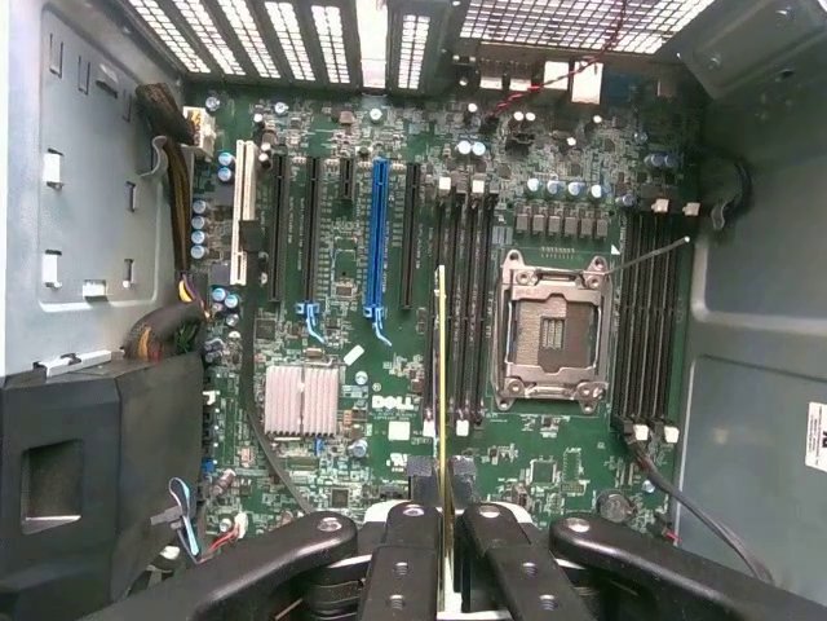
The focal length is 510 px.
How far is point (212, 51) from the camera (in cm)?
27.0
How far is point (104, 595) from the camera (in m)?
0.205
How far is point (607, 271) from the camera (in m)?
0.324
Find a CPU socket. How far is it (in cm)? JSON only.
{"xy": [549, 355], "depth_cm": 32.8}
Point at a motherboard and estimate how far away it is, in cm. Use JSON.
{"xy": [334, 199], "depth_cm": 31.9}
